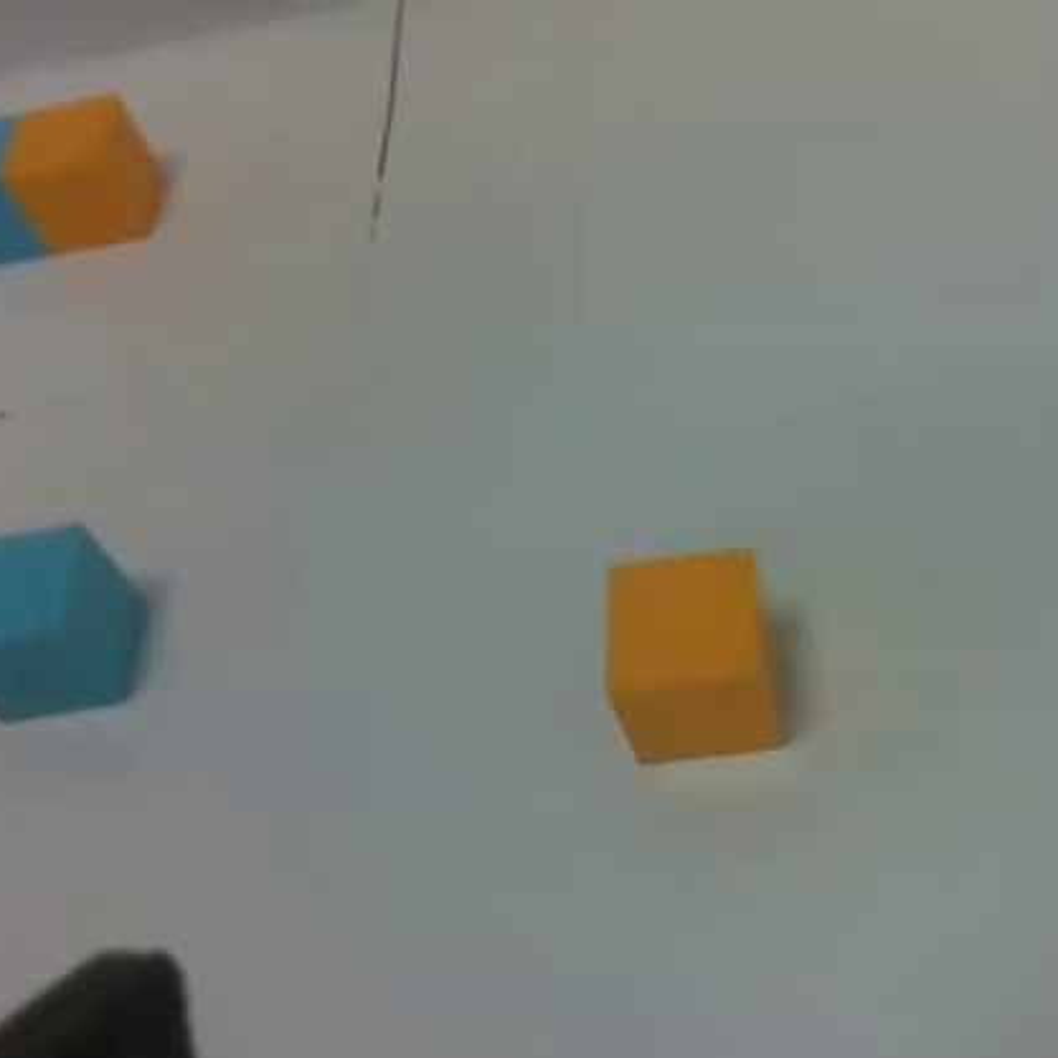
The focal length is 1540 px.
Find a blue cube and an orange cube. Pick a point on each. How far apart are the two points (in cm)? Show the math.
Blue cube: at (36, 615), depth ≈ 36.2 cm
Orange cube: at (696, 655), depth ≈ 33.2 cm
Offset in the image plane ≈ 15.4 cm
Depth offset = 36.2 − 33.2 = 3.0 cm
Straight-line distance = √(offset in the image plane² + depth offset²) = √(15.4² + 3.0²) = 15.7 cm
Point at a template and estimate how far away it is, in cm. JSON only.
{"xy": [36, 178], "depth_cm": 48.4}
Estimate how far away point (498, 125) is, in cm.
52.0
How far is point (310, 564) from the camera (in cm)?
40.9
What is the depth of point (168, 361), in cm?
46.4
